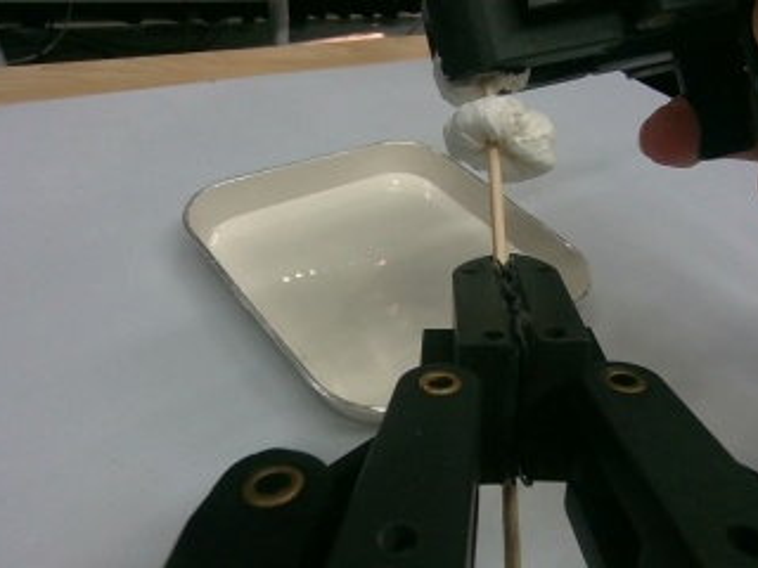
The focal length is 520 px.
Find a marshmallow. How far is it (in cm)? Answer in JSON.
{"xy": [491, 121], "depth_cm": 12.8}
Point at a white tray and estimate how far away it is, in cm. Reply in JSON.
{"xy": [339, 233], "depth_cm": 26.1}
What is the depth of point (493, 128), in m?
0.13
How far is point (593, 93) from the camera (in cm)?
48.5
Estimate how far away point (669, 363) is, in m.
0.24
